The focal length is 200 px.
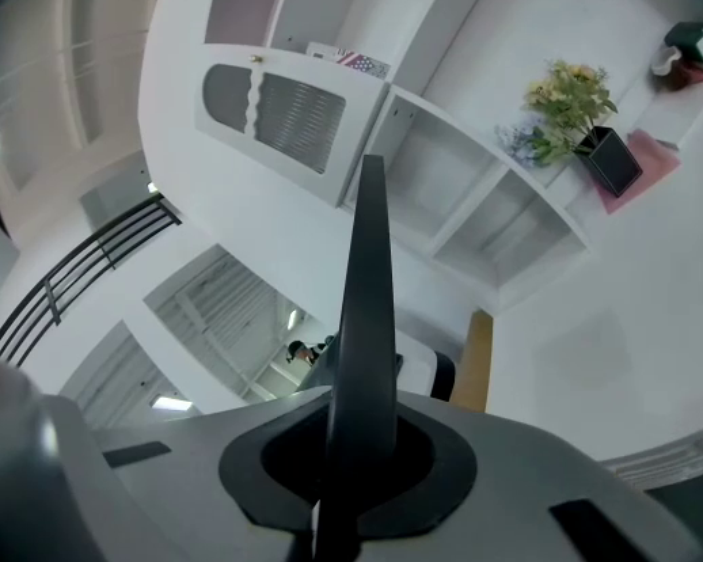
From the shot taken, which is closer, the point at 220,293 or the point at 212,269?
the point at 212,269

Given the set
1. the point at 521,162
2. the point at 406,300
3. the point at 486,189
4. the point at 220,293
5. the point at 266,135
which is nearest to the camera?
the point at 486,189

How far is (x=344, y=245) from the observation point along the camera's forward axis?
3.153ft

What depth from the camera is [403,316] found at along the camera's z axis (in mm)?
1019

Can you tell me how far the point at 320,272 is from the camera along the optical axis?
1175mm

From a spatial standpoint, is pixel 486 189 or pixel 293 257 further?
pixel 293 257

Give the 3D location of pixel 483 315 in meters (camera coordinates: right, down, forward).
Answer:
(0.470, 0.124, 0.642)

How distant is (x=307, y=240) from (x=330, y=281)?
270mm

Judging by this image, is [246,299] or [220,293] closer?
[220,293]

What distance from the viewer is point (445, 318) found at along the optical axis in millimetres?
885

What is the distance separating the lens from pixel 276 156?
484 millimetres

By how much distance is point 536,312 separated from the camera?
13.18 inches

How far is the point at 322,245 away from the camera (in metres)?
1.036

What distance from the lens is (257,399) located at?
17.611ft

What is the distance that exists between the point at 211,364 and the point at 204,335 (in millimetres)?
967

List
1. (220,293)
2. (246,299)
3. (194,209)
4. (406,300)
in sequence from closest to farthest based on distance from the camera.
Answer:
(406,300) < (194,209) < (220,293) < (246,299)

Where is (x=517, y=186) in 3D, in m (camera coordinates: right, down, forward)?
(0.460, -0.266, 0.441)

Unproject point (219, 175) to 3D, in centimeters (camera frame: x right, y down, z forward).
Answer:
(-84.0, -66.1, 109.6)

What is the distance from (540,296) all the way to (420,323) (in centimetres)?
67.5

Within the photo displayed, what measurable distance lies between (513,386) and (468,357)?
0.305m

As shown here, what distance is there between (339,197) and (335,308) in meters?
0.937

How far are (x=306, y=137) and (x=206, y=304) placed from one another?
2.535 m

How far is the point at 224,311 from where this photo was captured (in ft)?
8.711
